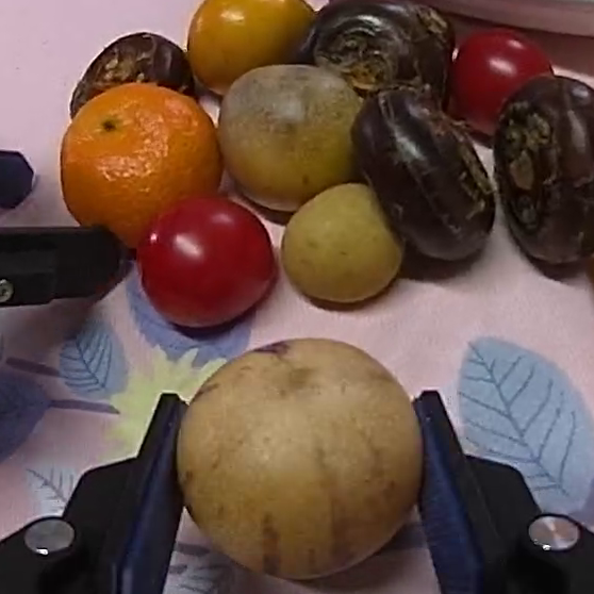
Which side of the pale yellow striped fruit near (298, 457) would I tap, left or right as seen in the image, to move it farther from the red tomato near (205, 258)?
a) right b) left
b
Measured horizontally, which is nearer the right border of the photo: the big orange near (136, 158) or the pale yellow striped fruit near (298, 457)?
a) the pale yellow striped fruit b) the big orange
a
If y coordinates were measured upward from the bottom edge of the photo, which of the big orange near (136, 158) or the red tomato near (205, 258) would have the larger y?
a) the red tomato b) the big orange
b
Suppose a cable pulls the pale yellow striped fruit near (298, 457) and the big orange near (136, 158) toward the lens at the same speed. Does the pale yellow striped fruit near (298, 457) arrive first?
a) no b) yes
b
